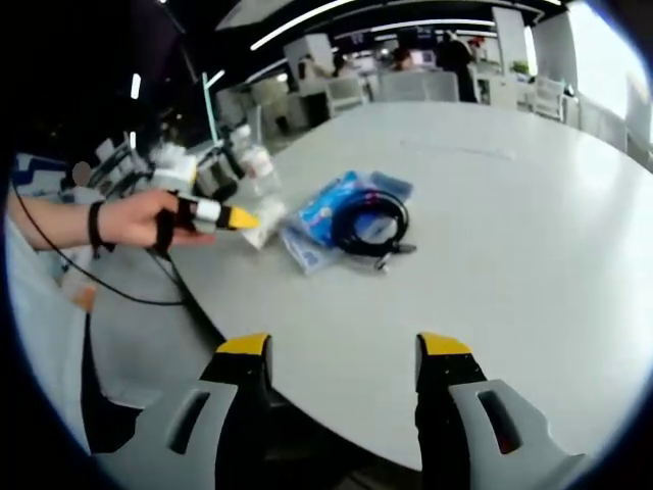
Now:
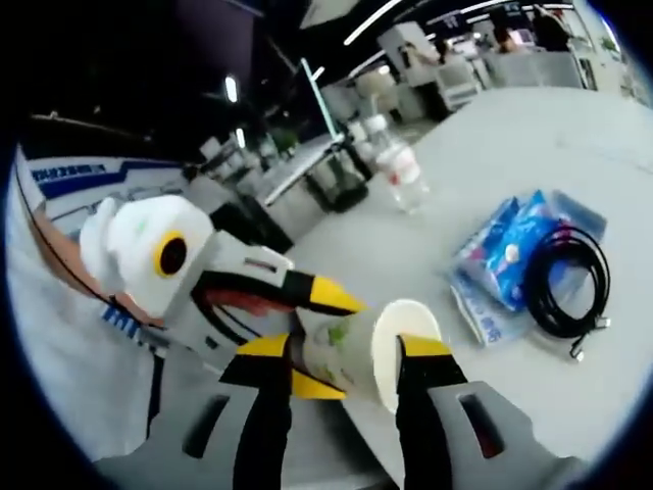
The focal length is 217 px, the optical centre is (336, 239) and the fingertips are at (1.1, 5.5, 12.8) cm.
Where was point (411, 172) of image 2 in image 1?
[265, 167]
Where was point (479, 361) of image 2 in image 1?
[305, 281]
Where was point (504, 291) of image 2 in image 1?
[317, 234]
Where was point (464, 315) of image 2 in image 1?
[290, 252]
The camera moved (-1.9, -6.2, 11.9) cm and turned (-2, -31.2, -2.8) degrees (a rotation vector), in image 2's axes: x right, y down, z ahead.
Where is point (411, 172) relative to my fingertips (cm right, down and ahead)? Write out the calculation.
In image 1: (265, 167)
Lens distortion: too large to triangulate
Estimated depth ~ 31.0 cm
Right of the camera ~ 11.5 cm
Down from the camera ~ -10.5 cm
Offset = (right, down, depth) - fingertips = (11.5, -10.5, 31.0) - (1.1, 5.5, 12.8) = (10.4, -16.0, 18.2) cm
Would the fingertips close on that exact spot? no
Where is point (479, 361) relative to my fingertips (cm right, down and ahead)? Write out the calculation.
In image 1: (305, 281)
Lens distortion: too large to triangulate
Estimated depth ~ 13.9 cm
Right of the camera ~ 12.6 cm
Down from the camera ~ 10.9 cm
Offset = (right, down, depth) - fingertips = (12.6, 10.9, 13.9) - (1.1, 5.5, 12.8) = (11.5, 5.4, 1.1) cm
Would the fingertips close on that exact spot? no
